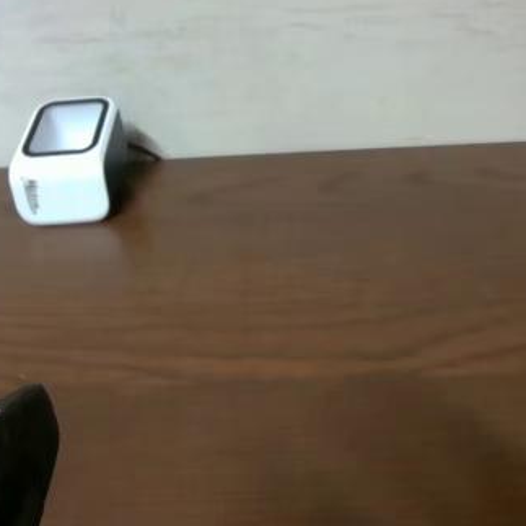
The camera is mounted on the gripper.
The distance between the lens and the white barcode scanner is 0.483 m.
